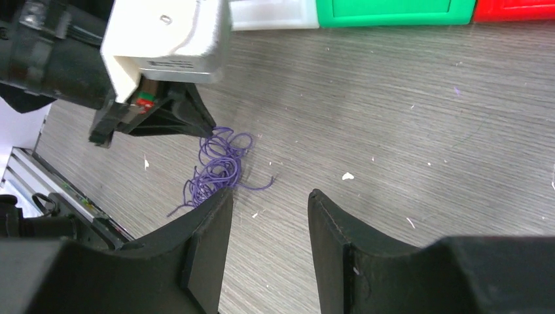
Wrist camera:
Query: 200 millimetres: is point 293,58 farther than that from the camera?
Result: Yes
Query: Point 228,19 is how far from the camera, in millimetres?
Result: 132
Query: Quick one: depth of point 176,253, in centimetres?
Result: 6.7
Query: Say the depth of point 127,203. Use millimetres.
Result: 405
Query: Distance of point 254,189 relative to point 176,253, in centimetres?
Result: 24.0
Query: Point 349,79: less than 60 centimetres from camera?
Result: Yes
